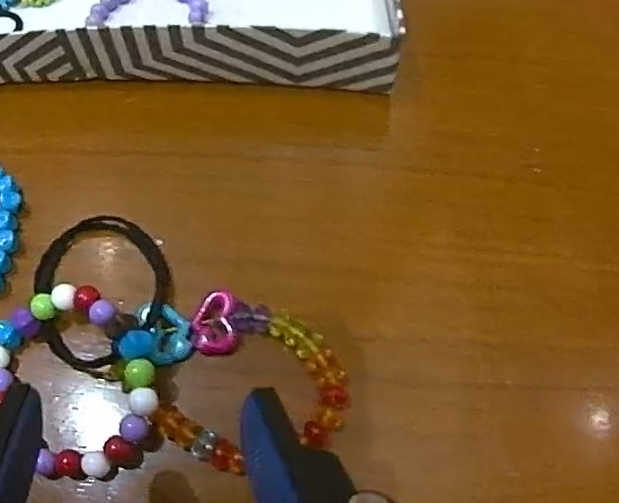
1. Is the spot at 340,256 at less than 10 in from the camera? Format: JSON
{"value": true}
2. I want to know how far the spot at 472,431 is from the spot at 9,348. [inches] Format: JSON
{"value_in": 6.6}
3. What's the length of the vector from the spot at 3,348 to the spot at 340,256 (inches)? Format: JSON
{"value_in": 5.1}
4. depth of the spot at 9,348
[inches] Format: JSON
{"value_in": 6.9}
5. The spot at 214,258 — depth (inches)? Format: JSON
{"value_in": 7.9}
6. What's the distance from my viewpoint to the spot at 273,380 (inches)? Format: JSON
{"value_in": 7.2}
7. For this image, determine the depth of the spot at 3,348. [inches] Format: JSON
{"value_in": 6.8}
